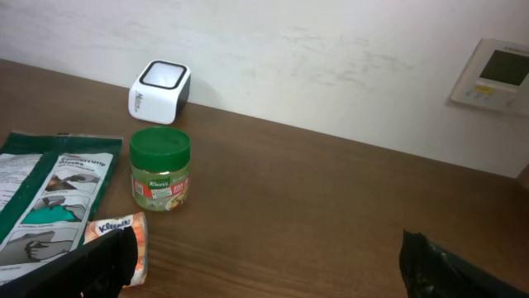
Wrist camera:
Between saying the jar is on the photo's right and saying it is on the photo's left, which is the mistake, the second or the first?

the first

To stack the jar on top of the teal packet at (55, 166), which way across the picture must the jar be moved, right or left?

left

